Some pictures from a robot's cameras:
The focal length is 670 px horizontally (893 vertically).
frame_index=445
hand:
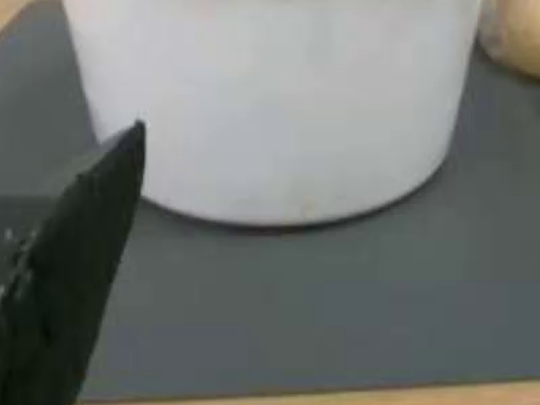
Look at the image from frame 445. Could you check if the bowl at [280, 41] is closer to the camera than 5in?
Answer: No.
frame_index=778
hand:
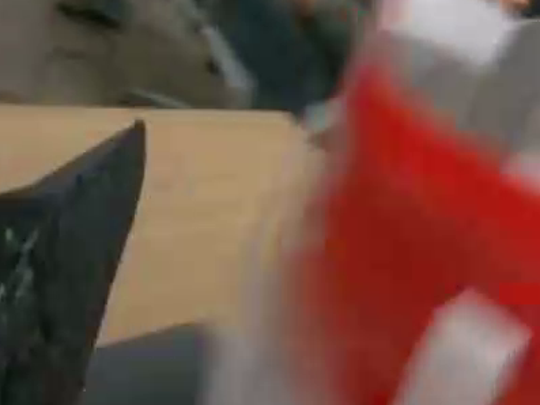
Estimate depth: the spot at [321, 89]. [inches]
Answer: That's 67.5in.
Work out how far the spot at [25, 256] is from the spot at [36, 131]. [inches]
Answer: It comes to 24.2in.
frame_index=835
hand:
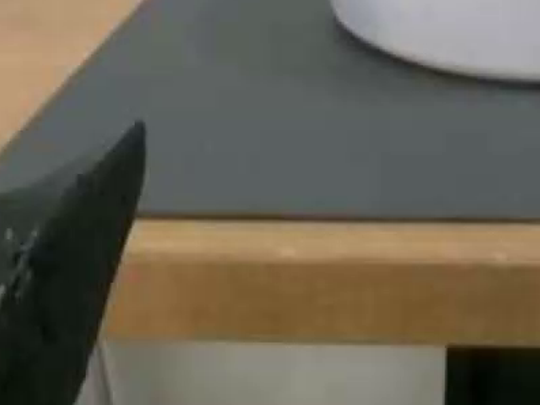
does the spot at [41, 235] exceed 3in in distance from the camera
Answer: Yes.
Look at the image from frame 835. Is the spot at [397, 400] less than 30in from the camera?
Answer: No.
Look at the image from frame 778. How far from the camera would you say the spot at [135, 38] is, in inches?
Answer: That's 116.2in.
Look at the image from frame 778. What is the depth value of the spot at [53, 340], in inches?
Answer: 3.9in from the camera.
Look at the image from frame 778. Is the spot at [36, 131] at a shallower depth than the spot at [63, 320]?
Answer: No.
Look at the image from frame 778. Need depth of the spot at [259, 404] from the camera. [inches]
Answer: 10.1in.
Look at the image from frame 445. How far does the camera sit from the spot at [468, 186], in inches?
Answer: I'd say 12.8in.
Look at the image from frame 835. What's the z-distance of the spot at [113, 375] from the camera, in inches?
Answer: It's 40.6in away.
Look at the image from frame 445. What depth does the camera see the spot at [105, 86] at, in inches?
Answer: Around 11.4in.
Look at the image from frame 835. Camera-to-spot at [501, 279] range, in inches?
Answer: About 7.1in.
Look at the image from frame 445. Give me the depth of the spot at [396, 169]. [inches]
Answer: The camera is 11.7in from the spot at [396, 169].
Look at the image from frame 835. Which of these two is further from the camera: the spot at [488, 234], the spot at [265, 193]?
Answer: That would be the spot at [265, 193].
